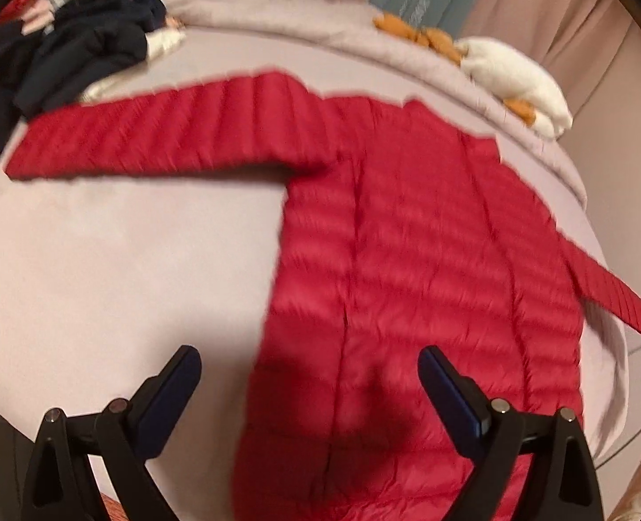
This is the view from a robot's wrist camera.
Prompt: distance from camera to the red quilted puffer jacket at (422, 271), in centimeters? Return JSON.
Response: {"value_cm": 20.1}

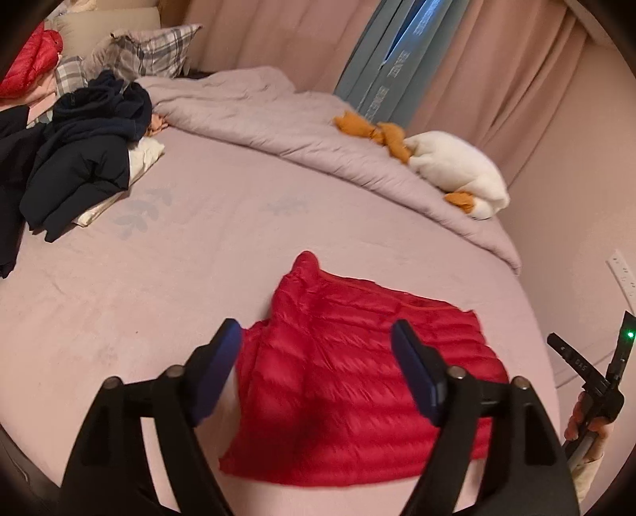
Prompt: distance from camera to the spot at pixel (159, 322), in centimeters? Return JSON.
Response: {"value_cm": 25.0}

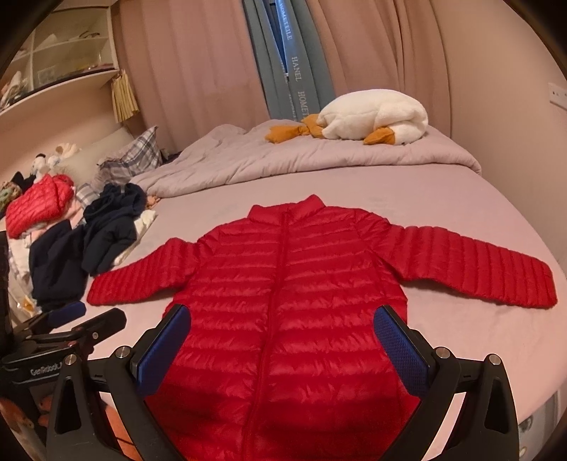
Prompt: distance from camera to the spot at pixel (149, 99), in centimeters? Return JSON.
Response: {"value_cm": 118.7}

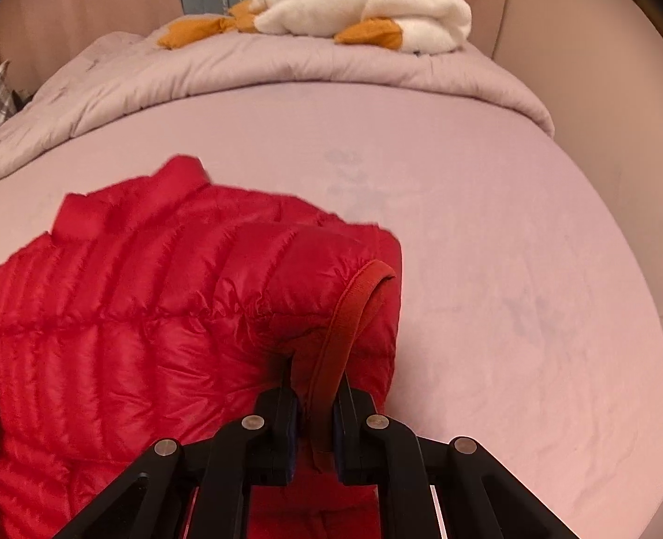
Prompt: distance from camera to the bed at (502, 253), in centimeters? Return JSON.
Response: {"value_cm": 24.0}

